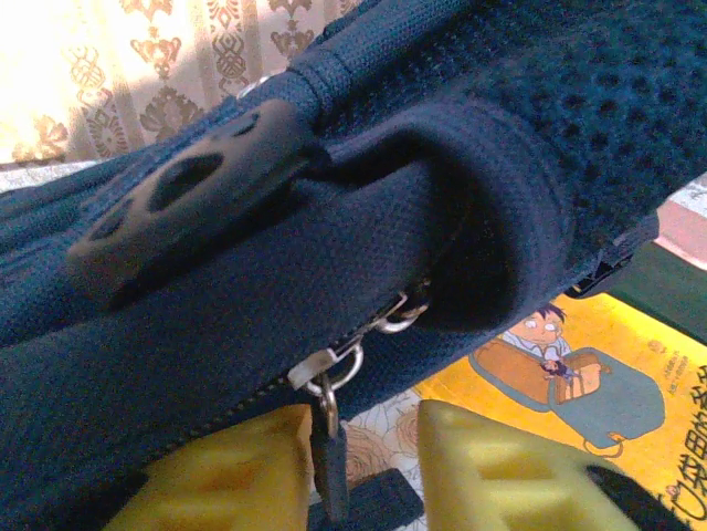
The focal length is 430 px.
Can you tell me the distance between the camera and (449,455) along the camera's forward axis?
0.068 meters

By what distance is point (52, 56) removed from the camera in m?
0.407

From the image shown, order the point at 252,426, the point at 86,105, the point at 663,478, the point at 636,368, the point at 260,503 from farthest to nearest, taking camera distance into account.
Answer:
the point at 86,105
the point at 636,368
the point at 663,478
the point at 252,426
the point at 260,503

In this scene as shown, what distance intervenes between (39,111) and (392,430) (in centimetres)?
46.3

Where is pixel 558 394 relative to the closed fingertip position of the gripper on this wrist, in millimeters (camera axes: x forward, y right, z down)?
(140, 108, 36)

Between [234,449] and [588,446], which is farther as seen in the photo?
[588,446]

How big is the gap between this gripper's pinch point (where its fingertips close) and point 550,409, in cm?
17.2

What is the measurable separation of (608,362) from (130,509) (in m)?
0.262

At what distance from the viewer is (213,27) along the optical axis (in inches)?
17.30

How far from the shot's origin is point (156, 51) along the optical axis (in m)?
0.434

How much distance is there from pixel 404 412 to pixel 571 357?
105mm

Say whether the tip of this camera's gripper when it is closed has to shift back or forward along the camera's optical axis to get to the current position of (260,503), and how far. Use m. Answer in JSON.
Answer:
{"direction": "back", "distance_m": 0.036}

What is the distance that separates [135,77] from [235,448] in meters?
0.480

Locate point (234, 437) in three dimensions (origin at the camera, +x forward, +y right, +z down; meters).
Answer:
(0.075, -0.022, 0.030)

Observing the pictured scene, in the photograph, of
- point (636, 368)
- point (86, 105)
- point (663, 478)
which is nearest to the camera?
point (663, 478)

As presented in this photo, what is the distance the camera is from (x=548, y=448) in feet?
0.227

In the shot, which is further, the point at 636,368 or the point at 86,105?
the point at 86,105

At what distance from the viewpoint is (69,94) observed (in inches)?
16.90

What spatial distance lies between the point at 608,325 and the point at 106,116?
0.502 meters

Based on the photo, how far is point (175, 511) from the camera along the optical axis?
6.0cm

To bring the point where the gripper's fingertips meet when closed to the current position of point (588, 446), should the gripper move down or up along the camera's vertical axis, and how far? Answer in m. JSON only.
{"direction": "down", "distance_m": 0.055}

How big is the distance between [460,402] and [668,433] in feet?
0.345

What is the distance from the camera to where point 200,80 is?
0.465m

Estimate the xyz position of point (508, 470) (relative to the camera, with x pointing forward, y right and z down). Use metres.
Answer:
(0.074, 0.026, 0.035)

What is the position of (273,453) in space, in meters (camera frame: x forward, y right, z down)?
(0.070, -0.014, 0.031)

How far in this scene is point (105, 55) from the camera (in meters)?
0.421

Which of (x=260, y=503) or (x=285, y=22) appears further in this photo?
(x=285, y=22)
